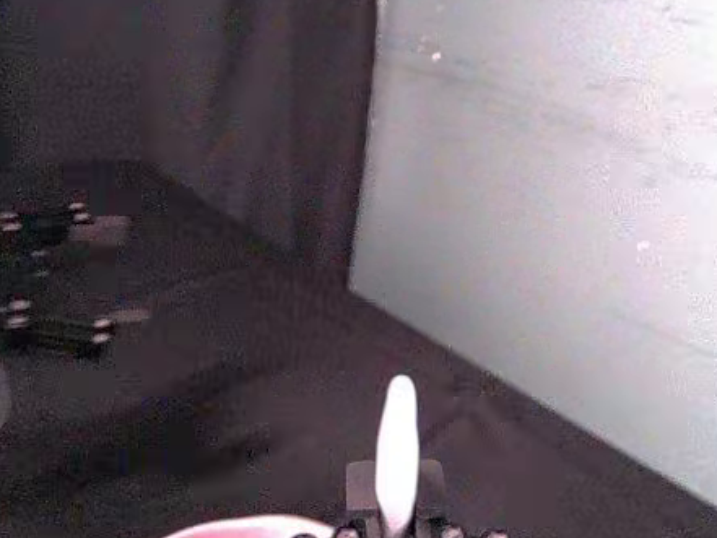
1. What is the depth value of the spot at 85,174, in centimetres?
80.1
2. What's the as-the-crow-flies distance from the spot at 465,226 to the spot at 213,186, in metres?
0.369
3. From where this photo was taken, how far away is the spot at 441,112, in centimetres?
85.9
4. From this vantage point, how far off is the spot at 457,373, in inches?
20.6
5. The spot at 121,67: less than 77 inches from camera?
yes
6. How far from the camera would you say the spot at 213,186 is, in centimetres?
93.3
